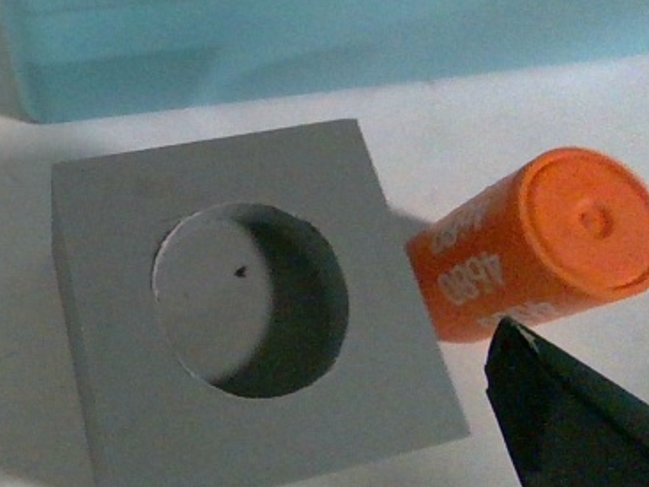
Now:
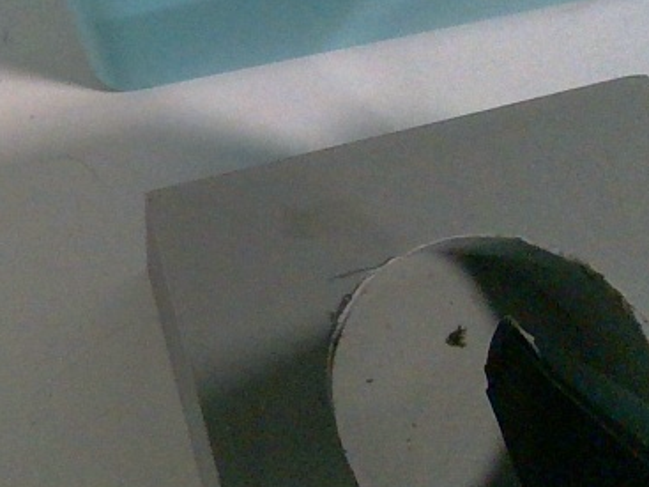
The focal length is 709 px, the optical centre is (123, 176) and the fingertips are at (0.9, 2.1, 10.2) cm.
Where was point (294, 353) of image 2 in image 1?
[134, 262]
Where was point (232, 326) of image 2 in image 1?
[98, 244]
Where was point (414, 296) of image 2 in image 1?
[215, 243]
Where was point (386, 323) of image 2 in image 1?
[196, 259]
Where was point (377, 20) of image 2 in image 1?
[225, 85]
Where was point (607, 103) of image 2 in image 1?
[331, 132]
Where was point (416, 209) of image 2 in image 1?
[214, 185]
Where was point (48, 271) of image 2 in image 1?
out of view
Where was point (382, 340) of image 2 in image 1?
[193, 268]
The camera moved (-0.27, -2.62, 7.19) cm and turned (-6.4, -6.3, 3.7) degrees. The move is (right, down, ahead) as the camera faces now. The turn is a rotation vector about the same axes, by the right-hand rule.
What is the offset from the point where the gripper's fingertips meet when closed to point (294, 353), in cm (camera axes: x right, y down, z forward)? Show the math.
Same point in image 1: (134, 262)
Lens distortion: small
Corrected for the turn = (134, 262) rotated by (6.4, 6.3, -3.7) degrees = (215, 179)
Shift in y = 179 - 353 = -174 px
Pixels from centre = 179 - 176 = 3 px
Depth = (focal length * move down - pixels from centre * move ahead) / shift = (709 * (-2.62) - 3 * 7.19) / (-174) = (-1857.58 - 21.57) / (-174) = -1879.15 / (-174) = 10.8 cm
Right of the camera = (x - centre x) * depth / focal length = (294 - 123) * 10.8 / 709 = 2.6 cm
Down from the camera = (y - centre y) * depth / focal length = (353 - 176) * 10.8 / 709 = 2.7 cm
Offset = (right, down, depth) - fingertips = (2.6, 2.7, 10.8) - (0.9, 2.1, 10.2) = (1.7, 0.6, 0.6) cm
Would closing now pinch that exact spot? yes
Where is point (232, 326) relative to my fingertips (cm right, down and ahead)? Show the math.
Same point in image 1: (98, 244)
Lens distortion: small
Corrected for the turn = (98, 244) rotated by (6.4, 6.3, -3.7) degrees = (178, 164)
Shift in y = 164 - 326 = -162 px
Pixels from centre = 164 - 176 = -12 px
Depth = (focal length * move down - pixels from centre * move ahead) / shift = (709 * (-2.62) - (-12) * 7.19) / (-162) = (-1857.58 - (-86.28)) / (-162) = -1771.3 / (-162) = 10.9 cm
Right of the camera = (x - centre x) * depth / focal length = (232 - 123) * 10.9 / 709 = 1.7 cm
Down from the camera = (y - centre y) * depth / focal length = (326 - 176) * 10.9 / 709 = 2.3 cm
Offset = (right, down, depth) - fingertips = (1.7, 2.3, 10.9) - (0.9, 2.1, 10.2) = (0.8, 0.2, 0.7) cm
Would closing now pinch that exact spot? maybe
